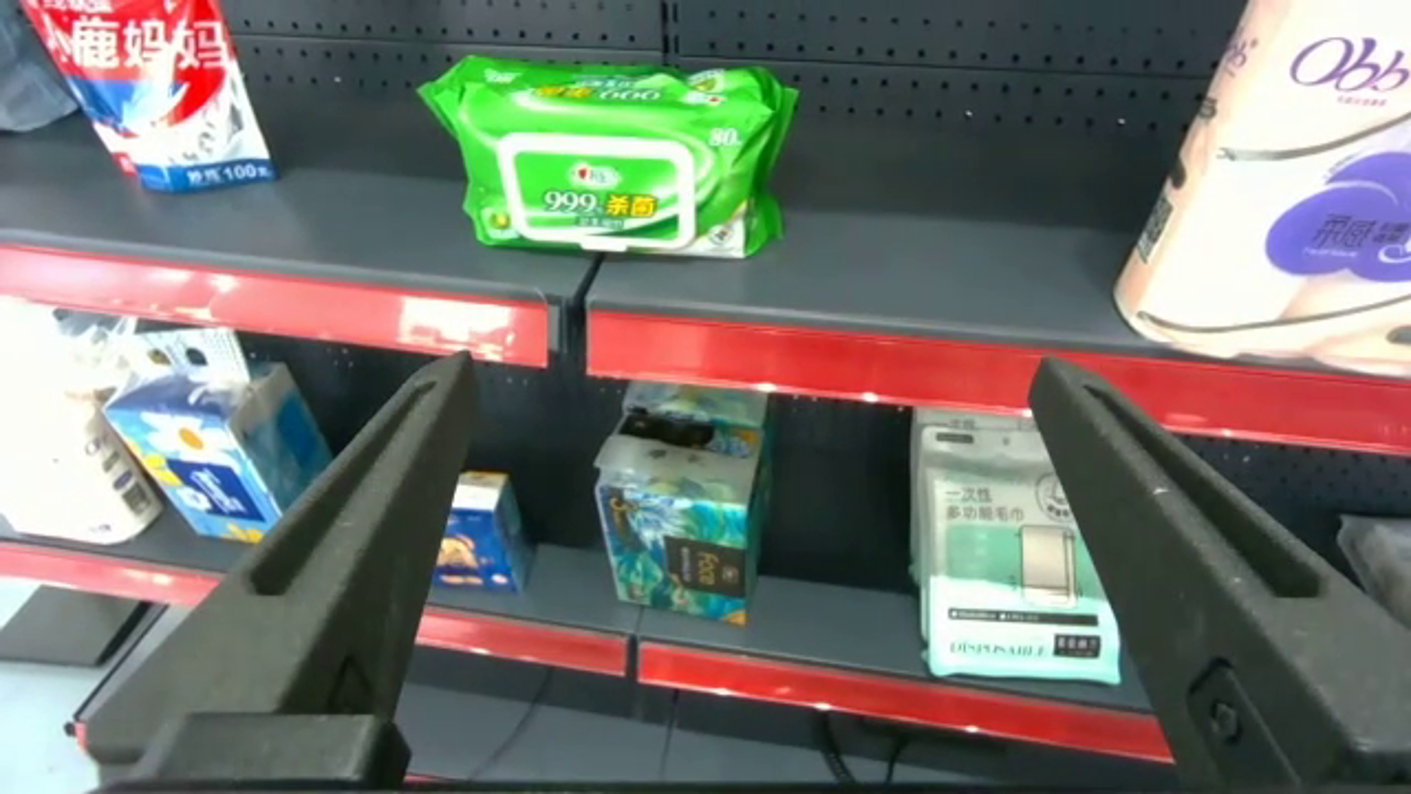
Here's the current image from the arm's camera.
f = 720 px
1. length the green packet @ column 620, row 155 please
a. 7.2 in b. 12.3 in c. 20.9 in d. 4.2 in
a. 7.2 in
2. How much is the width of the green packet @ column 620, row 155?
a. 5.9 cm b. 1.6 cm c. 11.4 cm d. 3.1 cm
c. 11.4 cm
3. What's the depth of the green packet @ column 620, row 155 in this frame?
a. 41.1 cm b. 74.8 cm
a. 41.1 cm
